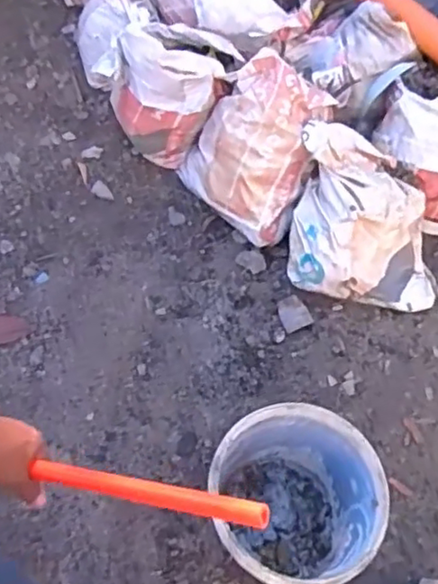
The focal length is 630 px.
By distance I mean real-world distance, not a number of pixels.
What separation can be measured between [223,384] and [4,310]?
606mm

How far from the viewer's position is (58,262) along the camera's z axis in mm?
1699

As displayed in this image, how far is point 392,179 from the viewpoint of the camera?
63.86 inches

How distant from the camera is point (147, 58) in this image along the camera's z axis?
1.60 meters

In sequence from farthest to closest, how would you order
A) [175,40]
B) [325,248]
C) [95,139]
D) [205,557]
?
1. [95,139]
2. [175,40]
3. [325,248]
4. [205,557]

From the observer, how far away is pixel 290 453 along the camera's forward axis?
1370mm

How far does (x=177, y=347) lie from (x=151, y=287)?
18.9 centimetres

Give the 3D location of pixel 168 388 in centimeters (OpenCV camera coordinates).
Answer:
(-12.3, 23.1, 151.7)

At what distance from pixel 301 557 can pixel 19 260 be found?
3.341 ft

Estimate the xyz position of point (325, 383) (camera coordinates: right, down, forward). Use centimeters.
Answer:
(24.8, 21.3, 151.0)

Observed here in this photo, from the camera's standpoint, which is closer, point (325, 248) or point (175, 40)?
point (325, 248)

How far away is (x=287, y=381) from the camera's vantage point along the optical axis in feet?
4.96

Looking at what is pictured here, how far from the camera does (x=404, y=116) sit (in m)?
1.63

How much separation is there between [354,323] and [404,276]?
0.589ft

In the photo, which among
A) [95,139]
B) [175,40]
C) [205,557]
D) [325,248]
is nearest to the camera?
[205,557]

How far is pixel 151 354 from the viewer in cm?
156.9

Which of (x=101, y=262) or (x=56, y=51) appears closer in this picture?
(x=101, y=262)

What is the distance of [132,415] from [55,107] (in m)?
1.04

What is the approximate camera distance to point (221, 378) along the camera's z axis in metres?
1.52

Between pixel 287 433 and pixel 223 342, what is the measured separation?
0.36m

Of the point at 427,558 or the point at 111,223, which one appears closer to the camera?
the point at 427,558

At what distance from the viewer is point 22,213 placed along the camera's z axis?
1762 mm

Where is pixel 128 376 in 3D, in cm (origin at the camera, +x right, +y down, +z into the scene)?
(-22.2, 20.5, 153.9)
